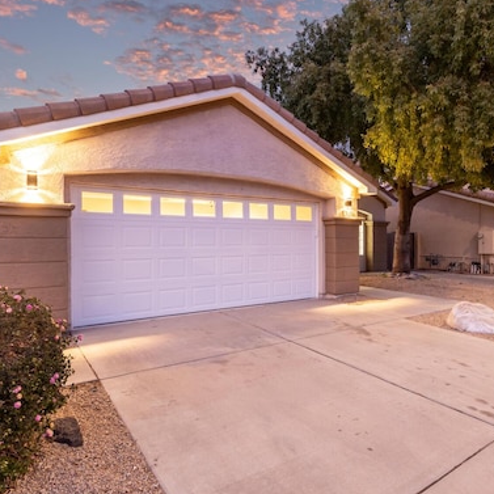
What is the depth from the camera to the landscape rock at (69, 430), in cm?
299.6
